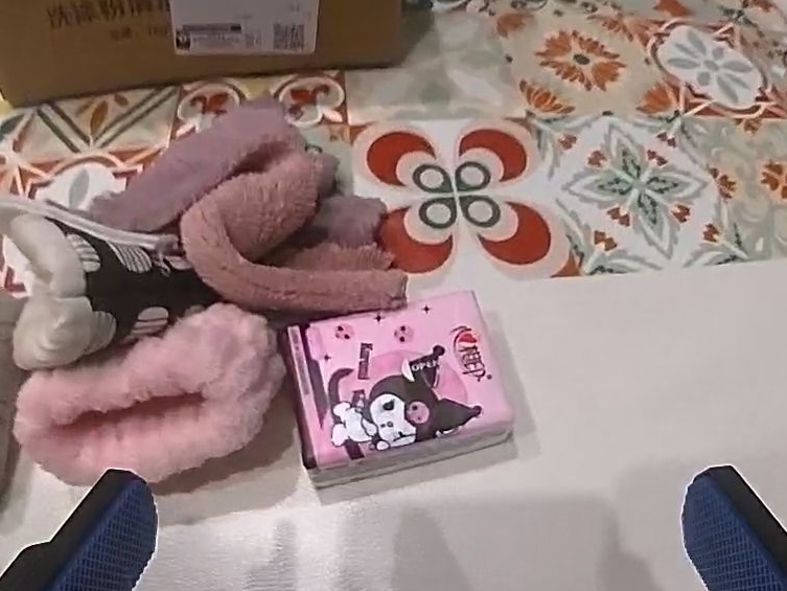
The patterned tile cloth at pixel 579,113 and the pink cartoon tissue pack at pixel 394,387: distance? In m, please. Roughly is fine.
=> Roughly 0.19 m.
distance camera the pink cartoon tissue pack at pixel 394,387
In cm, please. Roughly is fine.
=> Roughly 21 cm from the viewpoint.
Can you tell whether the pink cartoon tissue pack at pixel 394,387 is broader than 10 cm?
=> no
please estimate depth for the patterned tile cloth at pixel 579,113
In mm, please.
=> That's 324 mm.
